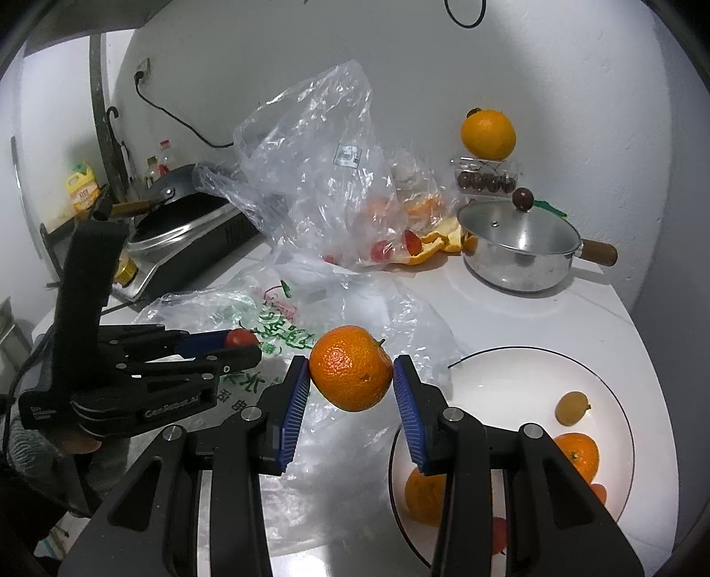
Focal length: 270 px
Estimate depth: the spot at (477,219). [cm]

31.2 cm

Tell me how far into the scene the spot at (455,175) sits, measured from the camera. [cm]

43.4 cm

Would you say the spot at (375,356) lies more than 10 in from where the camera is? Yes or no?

No

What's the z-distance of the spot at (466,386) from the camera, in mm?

181 mm

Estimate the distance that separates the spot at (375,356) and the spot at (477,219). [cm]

27.5 cm

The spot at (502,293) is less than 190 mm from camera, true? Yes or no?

No

